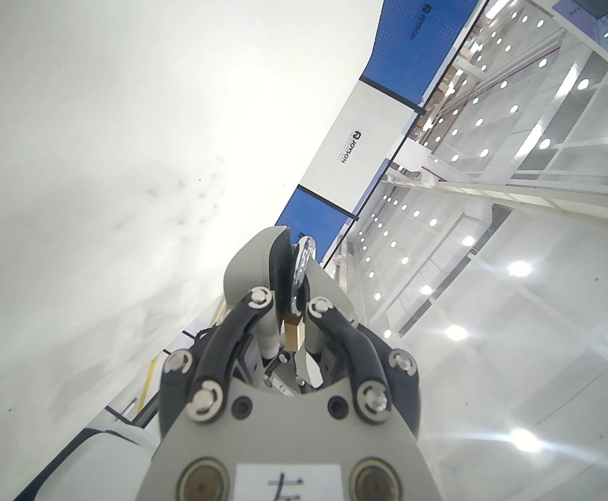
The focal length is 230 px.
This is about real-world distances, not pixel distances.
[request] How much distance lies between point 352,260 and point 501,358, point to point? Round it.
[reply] approximately 681 centimetres
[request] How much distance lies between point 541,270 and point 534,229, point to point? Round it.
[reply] approximately 91 centimetres
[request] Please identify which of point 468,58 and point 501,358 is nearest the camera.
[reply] point 501,358
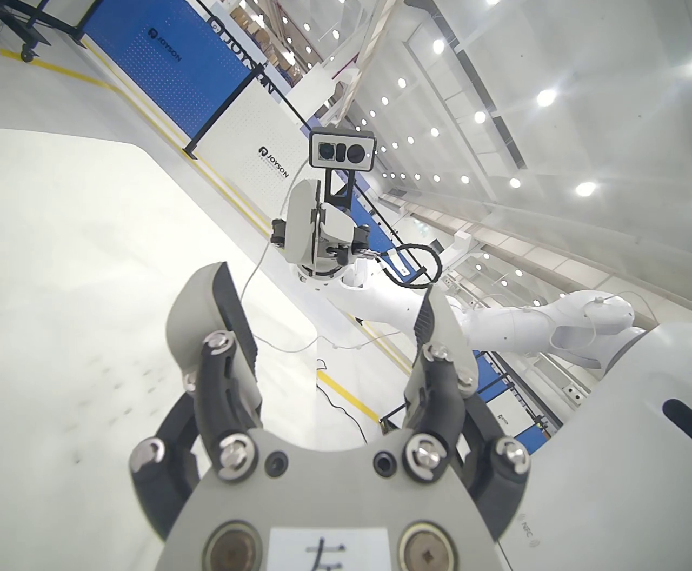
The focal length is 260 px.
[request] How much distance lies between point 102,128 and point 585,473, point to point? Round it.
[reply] approximately 264 centimetres
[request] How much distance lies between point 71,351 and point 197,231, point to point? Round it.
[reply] approximately 35 centimetres
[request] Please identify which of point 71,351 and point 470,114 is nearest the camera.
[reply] point 71,351
